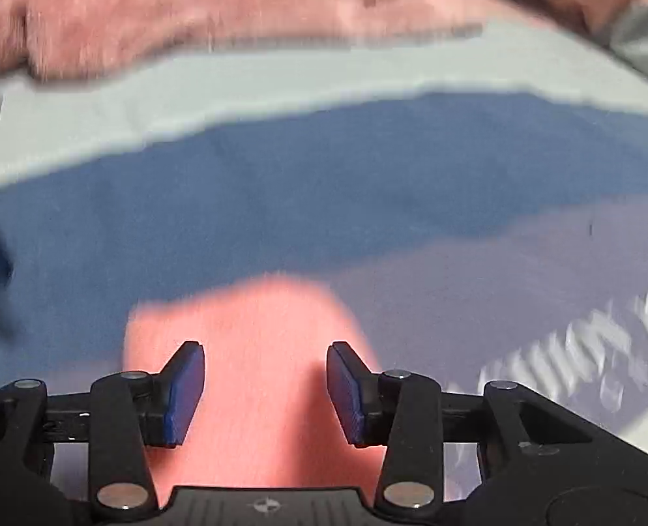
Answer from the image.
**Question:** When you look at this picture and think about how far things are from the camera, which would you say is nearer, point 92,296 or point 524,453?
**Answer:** point 524,453

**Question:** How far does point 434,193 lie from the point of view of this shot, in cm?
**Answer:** 31.4 cm

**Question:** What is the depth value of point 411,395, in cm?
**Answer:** 9.2 cm

